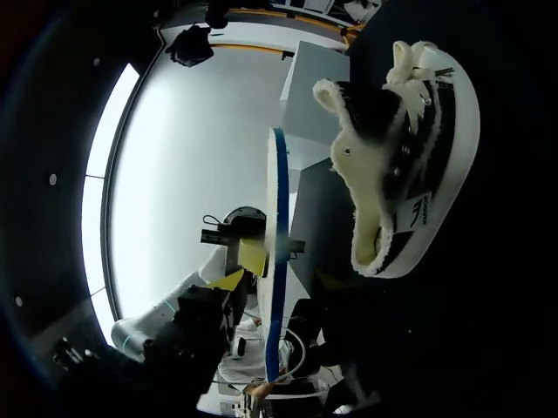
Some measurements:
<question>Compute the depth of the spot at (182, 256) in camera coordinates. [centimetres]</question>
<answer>138.0 cm.</answer>
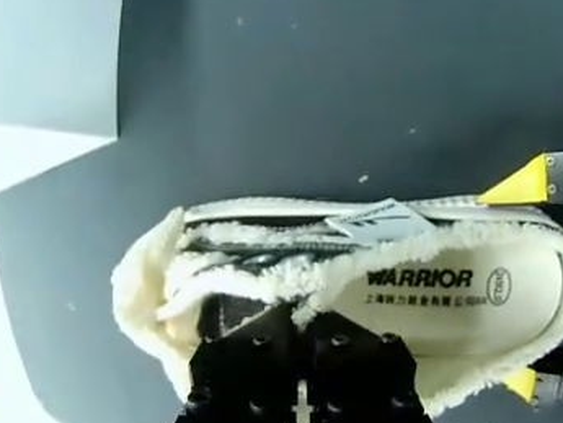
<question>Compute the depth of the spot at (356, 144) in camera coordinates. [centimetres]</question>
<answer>18.2 cm.</answer>
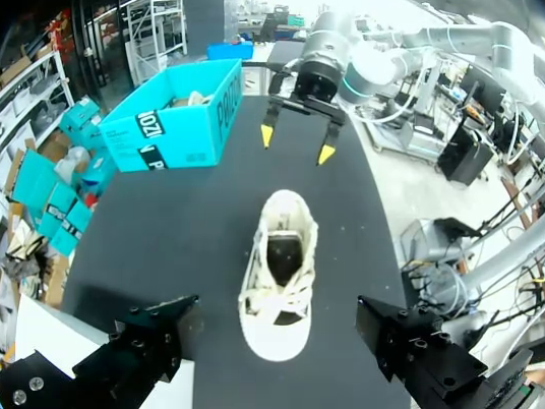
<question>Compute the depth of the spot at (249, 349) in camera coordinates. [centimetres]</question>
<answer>25.2 cm.</answer>
